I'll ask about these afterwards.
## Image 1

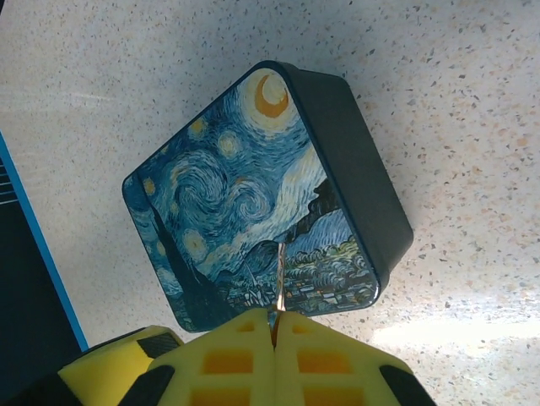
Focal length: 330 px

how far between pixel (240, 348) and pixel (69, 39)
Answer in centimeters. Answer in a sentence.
The distance separating pixel (240, 348) and pixel (69, 39) is roughly 45 centimeters.
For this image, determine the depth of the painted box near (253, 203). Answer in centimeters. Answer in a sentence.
The distance from the camera to the painted box near (253, 203) is 18 centimeters.
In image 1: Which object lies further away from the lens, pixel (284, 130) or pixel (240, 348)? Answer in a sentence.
When pixel (284, 130) and pixel (240, 348) are compared by camera distance, the farther is pixel (284, 130).
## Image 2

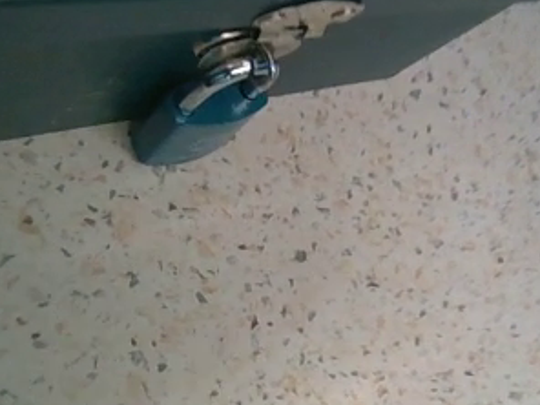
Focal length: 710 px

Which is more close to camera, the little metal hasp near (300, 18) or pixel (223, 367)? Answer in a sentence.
Between the little metal hasp near (300, 18) and pixel (223, 367), the one closer to the camera is the little metal hasp near (300, 18).
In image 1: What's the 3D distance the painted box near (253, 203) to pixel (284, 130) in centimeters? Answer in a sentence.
The Euclidean distance from the painted box near (253, 203) to pixel (284, 130) measures 4 centimeters.
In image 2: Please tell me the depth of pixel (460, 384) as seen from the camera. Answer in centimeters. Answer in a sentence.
Along the camera's viewing axis, pixel (460, 384) is 21 centimeters out.
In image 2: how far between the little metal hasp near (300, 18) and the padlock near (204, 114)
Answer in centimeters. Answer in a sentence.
The real-world distance between the little metal hasp near (300, 18) and the padlock near (204, 114) is approximately 3 centimeters.
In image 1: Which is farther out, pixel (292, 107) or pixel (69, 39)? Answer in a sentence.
As for pixel (292, 107) and pixel (69, 39), the farther away is pixel (69, 39).
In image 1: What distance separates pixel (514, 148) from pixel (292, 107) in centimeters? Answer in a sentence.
The distance from pixel (514, 148) to pixel (292, 107) is 12 centimeters.
